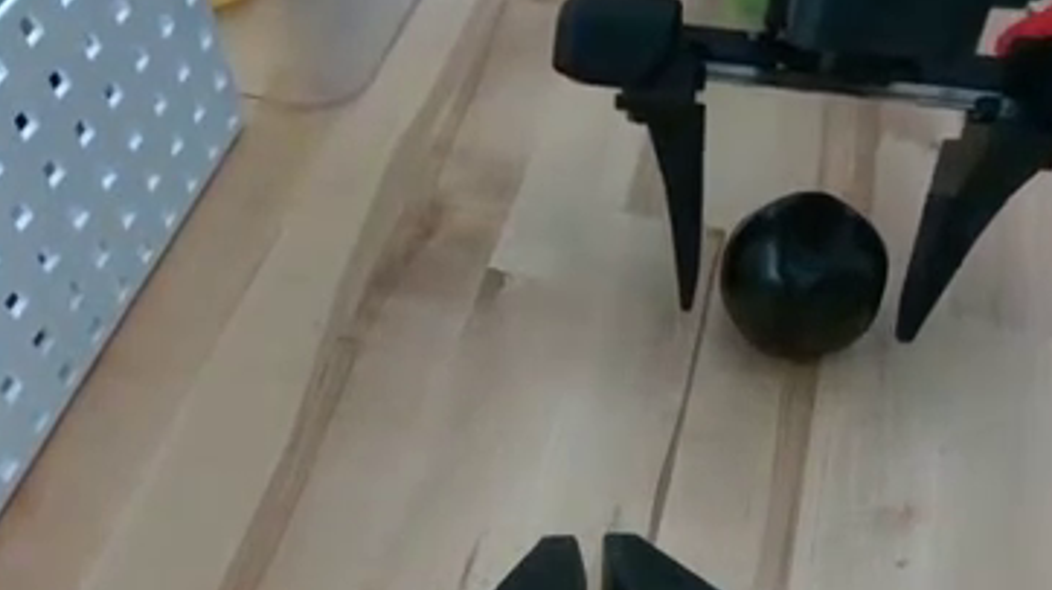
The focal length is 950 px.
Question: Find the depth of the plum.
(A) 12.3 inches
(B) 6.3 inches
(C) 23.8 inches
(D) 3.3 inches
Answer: A

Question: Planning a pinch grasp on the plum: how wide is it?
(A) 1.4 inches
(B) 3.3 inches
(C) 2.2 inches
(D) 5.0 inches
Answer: C

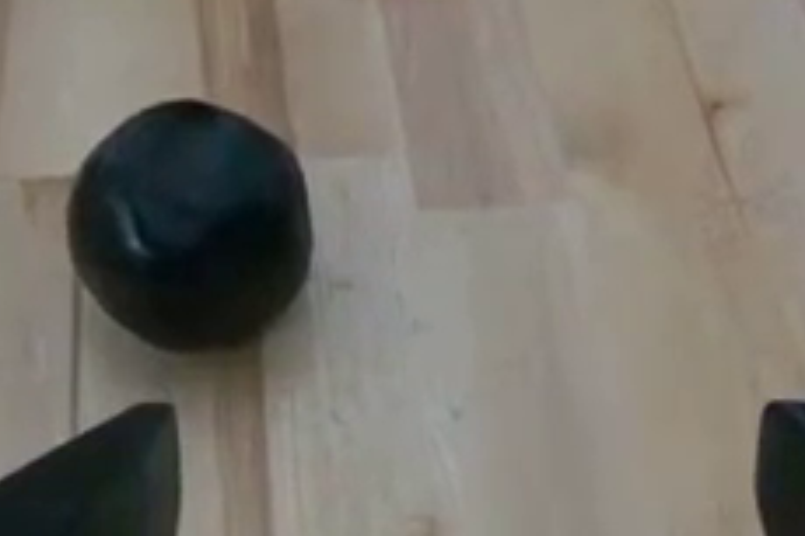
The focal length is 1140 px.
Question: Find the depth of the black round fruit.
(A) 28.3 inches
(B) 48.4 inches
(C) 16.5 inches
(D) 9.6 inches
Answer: D

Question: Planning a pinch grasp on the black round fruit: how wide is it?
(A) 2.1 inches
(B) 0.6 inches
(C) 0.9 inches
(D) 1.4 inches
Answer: A

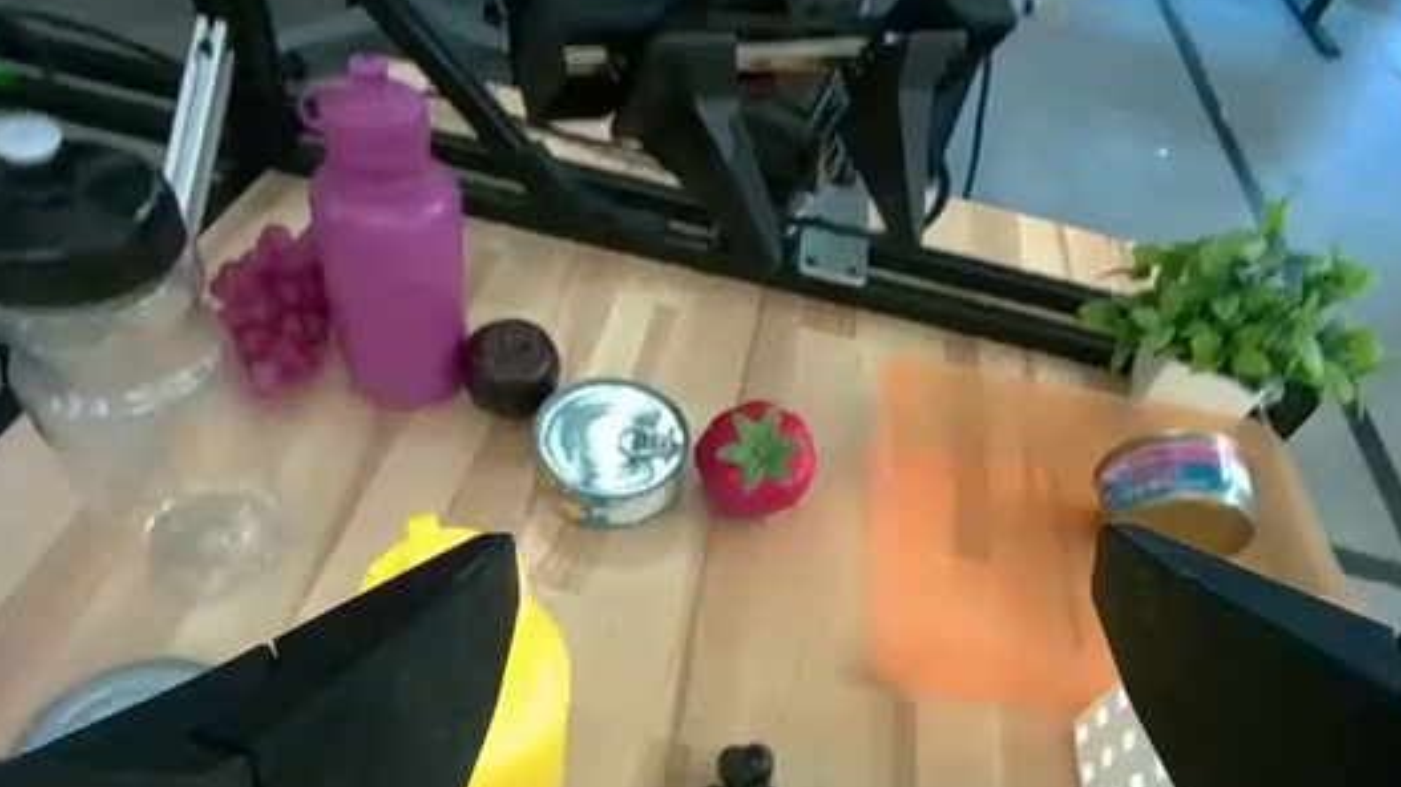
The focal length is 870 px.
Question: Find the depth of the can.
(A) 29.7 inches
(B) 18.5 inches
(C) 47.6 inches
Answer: B

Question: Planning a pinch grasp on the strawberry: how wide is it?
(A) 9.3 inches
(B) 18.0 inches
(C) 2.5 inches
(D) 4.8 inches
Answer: C

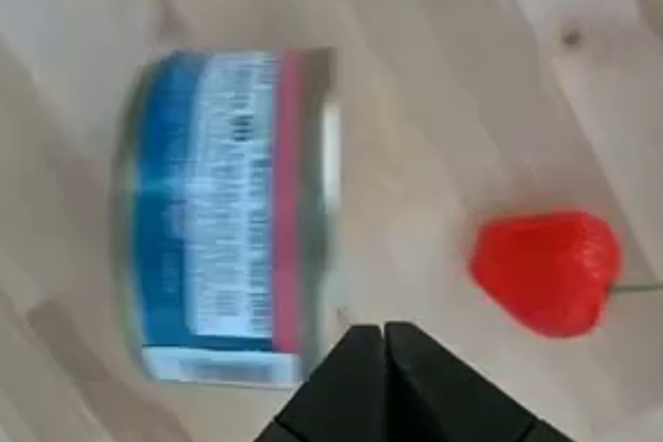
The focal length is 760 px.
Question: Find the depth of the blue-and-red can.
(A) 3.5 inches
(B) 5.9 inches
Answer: B

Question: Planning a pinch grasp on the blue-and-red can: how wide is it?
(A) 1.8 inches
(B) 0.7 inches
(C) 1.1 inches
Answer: A

